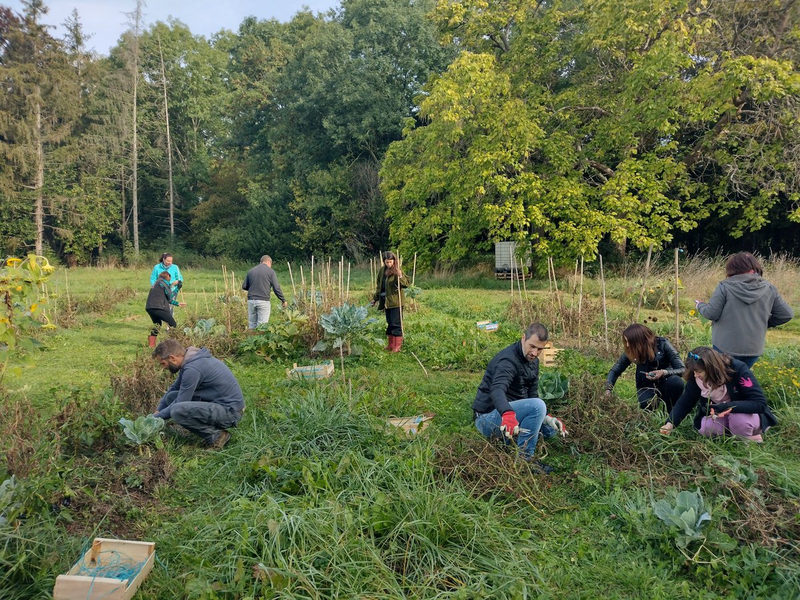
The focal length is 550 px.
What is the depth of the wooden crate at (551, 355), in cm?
682.8
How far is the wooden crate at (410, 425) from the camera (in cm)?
463.7
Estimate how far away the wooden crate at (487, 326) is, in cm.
871.9
